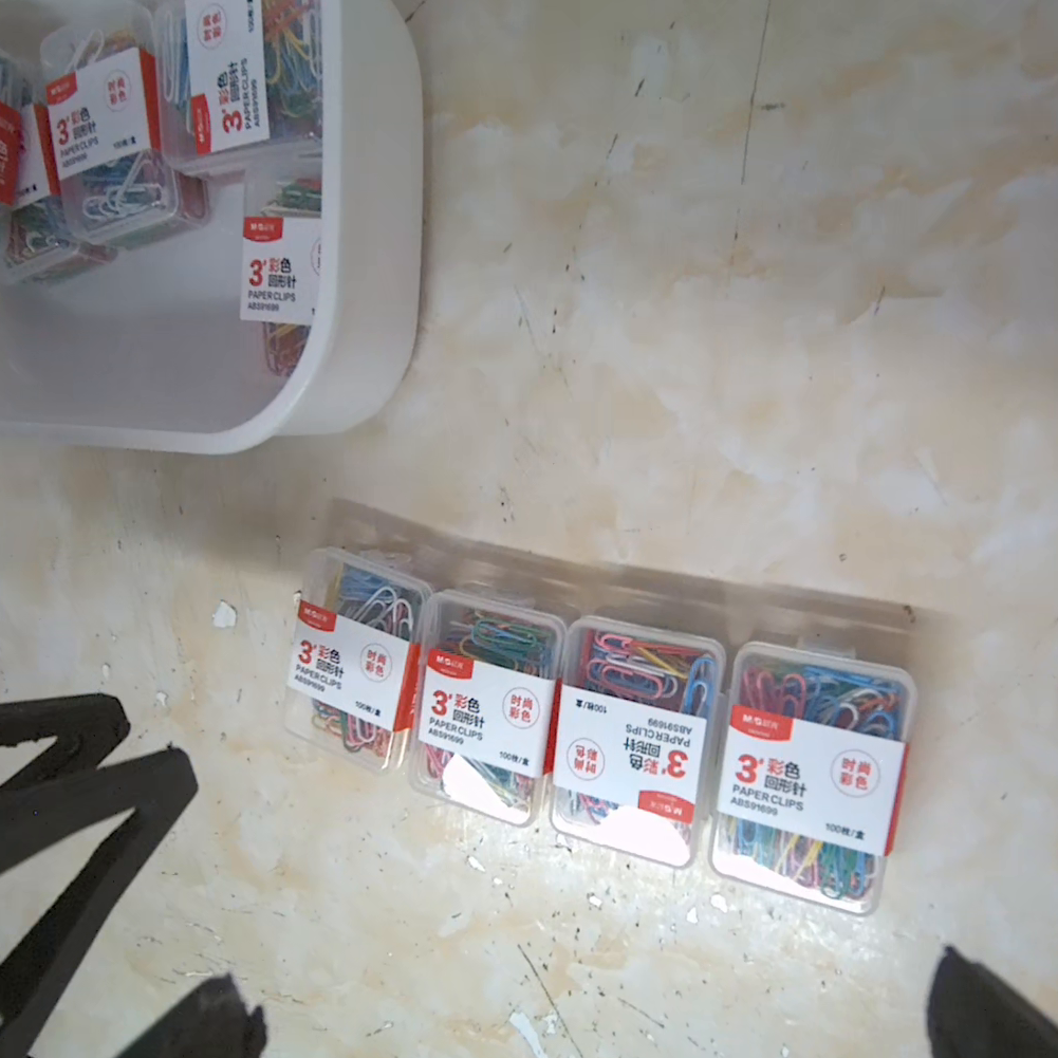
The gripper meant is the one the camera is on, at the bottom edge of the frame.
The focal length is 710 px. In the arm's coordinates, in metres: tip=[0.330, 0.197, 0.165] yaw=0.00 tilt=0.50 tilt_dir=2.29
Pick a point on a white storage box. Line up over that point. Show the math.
White storage box: pixel (413, 217)
Spot straight below the gripper: (737, 751)
Offset right in the image ≈ -0.113 m
Offset up in the image ≈ 0.159 m
Image right, in the arm's axes = (cos(yaw), sin(yaw)) = (cos(0.00), sin(0.00)) = (1.000, 0.000)
Image up, in the arm's axes = (-sin(yaw), cos(yaw)) = (0.000, 1.000)
Move = offset right · image right + offset up · image up = -0.113 · (1.000, 0.000) + 0.159 · (0.000, 1.000) = (-0.113, 0.159) m
Goal = tip + move = (0.330, 0.197) + (-0.113, 0.159) = (0.217, 0.356) m
Length of the move = √((-0.113)² + 0.159²) = 0.195 m
Already lined up (within 0.02 m)? 0.195 ≥ 0.02, so no
